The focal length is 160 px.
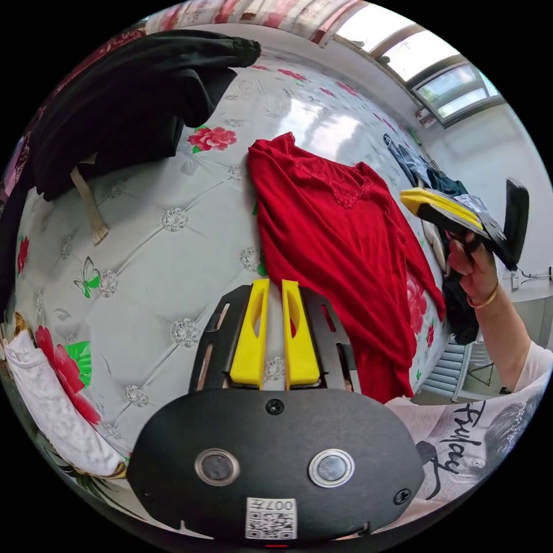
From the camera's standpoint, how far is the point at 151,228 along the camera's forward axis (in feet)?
0.57

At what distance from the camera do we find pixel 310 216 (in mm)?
246

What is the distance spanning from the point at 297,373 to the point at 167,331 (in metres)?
0.18

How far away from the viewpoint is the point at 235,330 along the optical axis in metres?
0.08

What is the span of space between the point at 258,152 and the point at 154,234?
20.8 centimetres

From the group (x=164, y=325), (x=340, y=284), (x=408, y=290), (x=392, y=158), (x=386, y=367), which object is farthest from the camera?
(x=392, y=158)

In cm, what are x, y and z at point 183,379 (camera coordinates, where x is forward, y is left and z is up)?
(16.6, 12.4, -12.9)

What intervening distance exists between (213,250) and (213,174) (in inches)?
5.11

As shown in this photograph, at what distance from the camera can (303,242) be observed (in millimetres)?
232

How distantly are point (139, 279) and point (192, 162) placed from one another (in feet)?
0.65

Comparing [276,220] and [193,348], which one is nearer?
[193,348]

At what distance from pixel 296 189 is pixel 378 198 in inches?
9.96

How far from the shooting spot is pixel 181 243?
188 mm

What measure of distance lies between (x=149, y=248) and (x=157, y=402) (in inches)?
8.36

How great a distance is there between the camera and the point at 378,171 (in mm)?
394

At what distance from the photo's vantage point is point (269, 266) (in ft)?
0.72

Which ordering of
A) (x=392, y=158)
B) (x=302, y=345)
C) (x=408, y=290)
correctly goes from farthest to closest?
(x=392, y=158) → (x=408, y=290) → (x=302, y=345)

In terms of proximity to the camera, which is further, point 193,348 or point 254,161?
point 254,161

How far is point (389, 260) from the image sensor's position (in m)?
0.32

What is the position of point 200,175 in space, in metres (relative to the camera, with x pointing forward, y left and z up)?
(0.204, 0.121, 0.163)

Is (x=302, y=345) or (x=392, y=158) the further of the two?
(x=392, y=158)

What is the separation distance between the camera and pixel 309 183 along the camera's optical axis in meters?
0.26

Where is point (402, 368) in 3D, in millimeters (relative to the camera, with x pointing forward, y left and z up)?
(290, -304, -215)
